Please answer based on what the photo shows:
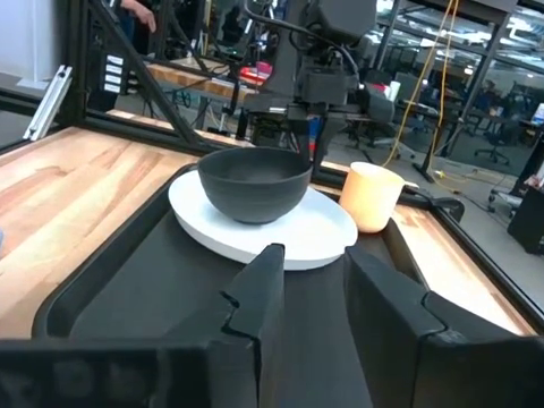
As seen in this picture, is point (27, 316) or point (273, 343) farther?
point (27, 316)

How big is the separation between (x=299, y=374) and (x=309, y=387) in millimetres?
13

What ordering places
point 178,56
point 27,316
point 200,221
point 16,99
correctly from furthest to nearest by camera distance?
point 178,56 > point 16,99 > point 200,221 > point 27,316

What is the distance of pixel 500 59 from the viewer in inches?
163.64

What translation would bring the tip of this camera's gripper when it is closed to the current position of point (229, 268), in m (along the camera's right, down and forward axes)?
(-0.061, 0.052, 0.298)

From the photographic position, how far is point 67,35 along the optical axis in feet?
2.127

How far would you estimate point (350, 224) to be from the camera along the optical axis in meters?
0.515

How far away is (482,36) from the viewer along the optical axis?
4.061m

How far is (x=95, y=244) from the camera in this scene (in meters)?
0.393

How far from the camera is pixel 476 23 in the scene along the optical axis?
158.15 inches

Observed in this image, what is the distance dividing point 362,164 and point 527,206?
11.069 ft

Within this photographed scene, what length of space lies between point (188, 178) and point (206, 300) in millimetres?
233

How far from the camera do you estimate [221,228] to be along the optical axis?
1.499 ft

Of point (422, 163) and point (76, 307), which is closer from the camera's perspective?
point (76, 307)

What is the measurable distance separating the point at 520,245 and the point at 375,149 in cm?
196.8

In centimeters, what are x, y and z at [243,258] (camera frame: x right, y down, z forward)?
(-3.1, 6.0, 40.4)

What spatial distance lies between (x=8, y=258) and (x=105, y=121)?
0.437 m

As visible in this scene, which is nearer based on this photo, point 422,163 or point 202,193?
point 202,193

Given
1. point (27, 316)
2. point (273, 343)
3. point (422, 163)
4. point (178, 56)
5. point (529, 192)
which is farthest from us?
point (422, 163)

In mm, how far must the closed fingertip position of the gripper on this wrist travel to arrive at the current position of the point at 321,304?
293

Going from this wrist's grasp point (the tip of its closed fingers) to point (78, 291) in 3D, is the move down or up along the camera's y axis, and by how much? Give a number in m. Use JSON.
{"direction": "down", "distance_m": 0.053}

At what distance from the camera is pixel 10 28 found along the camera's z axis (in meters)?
3.757

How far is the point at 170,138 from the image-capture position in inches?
28.12

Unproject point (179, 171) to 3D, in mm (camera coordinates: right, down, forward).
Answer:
(-138, -49, 561)

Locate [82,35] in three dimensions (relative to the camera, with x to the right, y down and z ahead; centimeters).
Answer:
(-32.9, -29.2, 64.7)

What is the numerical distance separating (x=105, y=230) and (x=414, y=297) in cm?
40.8

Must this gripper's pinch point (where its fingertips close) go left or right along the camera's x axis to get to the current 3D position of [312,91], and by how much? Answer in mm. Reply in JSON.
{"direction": "right", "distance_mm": 32}
